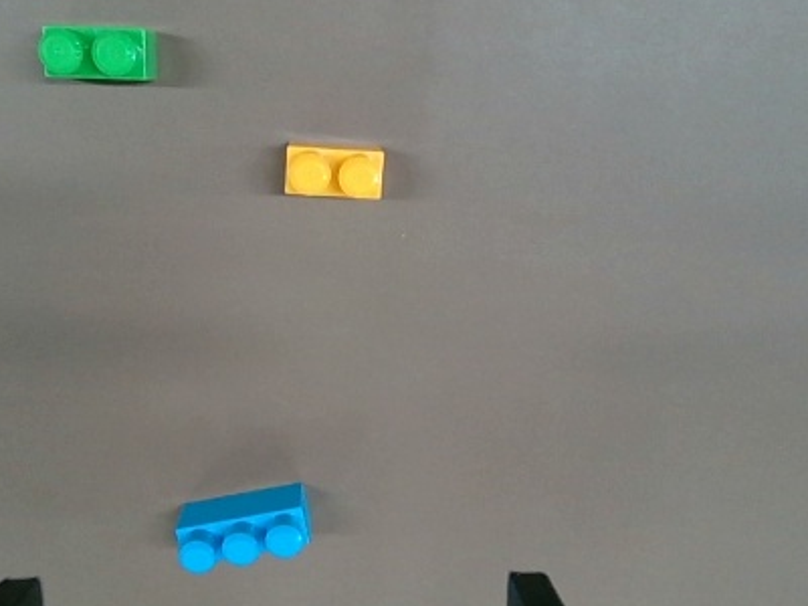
end effector centering move for the yellow block: 4 millimetres right, 109 millimetres up
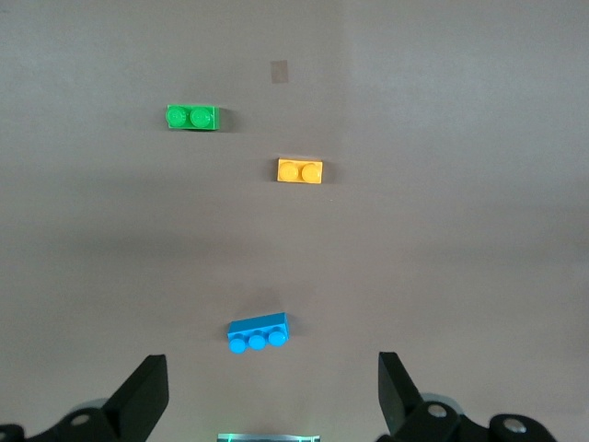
end effector centering move for the yellow block: 4 millimetres right, 108 millimetres up
